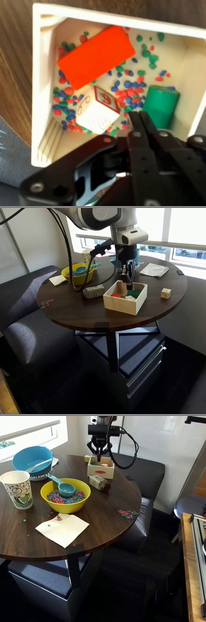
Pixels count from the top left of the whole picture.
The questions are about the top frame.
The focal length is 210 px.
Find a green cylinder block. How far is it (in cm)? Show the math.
Location: (161, 104)
Edges: (144, 101), (174, 111)
Size in the image = sqrt((174 - 144)^2 + (111 - 101)^2) = 32 px
True size: about 3.0 cm
Distance = focal length * true size / size in the image = 210 * 3.0 / 32 = 19.7 cm
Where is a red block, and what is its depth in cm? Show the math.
Location: (96, 57)
Edges: (65, 76), (128, 36)
Size in the image = sqrt((128 - 65)^2 + (76 - 36)^2) = 75 px
True size: about 6.0 cm
Distance = focal length * true size / size in the image = 210 * 6.0 / 75 = 16.8 cm
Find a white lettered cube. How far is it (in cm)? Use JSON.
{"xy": [99, 111], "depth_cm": 19.7}
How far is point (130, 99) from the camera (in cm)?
21.9
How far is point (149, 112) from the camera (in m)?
0.210
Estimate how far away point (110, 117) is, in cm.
19.9
